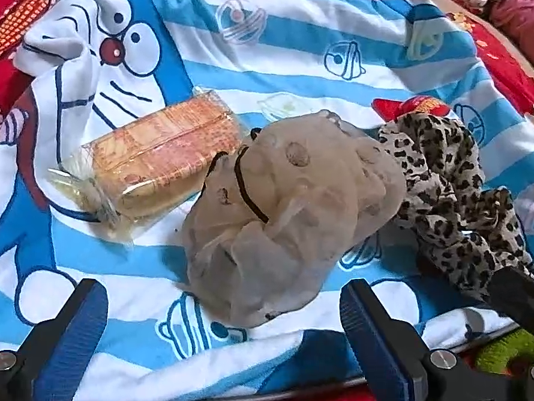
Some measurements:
how wide the snack packet at column 134, row 173 is? Use cm. A rough figure will do.
Something like 4 centimeters.
Please compute the straight-line distance between the snack packet at column 134, row 173 and the leopard-print cloth at column 467, row 230. Use cm. A rough figure will do.
I get 16 centimeters.
What's the end-to-end length of the snack packet at column 134, row 173? Use cm. A rough figure will do.
Around 9 centimeters, longest side.
Let me know the depth of the leopard-print cloth at column 467, row 230. Use cm. A rough figure will do.
Approximately 15 centimeters.
